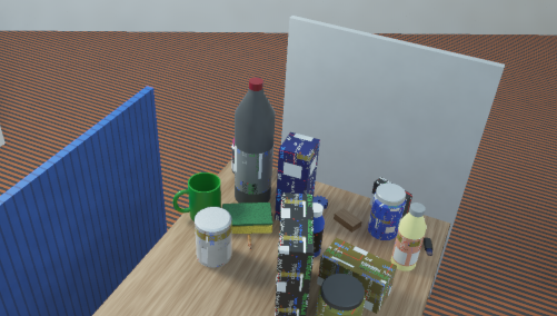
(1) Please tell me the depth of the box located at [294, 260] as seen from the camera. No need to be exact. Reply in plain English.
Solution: The camera is 1.0 m from the box located at [294, 260].
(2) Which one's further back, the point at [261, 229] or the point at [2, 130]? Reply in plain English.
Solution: The point at [2, 130] is farther.
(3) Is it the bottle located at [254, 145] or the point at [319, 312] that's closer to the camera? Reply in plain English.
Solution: The point at [319, 312] is the nearer one.
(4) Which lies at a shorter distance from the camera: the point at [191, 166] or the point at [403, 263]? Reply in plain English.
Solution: The point at [403, 263] is closer.
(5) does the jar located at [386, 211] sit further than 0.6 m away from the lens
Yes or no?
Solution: yes
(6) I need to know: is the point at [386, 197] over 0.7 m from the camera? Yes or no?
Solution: yes
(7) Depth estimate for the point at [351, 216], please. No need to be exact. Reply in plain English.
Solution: Looks like 1.3 m.
